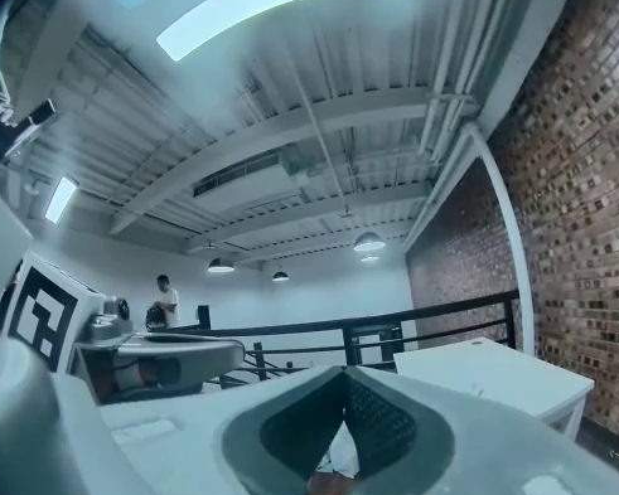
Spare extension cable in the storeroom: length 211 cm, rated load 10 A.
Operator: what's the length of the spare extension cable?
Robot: 211 cm
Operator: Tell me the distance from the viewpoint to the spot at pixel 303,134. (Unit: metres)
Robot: 1.75
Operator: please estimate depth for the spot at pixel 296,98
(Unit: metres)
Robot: 1.67
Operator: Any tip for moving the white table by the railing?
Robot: Clear anything off the top, then lift it by its frame rather than dragging it.
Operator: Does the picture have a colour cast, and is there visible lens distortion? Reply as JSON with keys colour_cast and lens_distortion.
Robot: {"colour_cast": "bluish-teal", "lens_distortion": true}
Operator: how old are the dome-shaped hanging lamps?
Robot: Can't tell from a photo.
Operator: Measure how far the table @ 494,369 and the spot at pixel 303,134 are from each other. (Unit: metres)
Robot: 2.20
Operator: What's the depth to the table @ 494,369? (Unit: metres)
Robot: 0.45
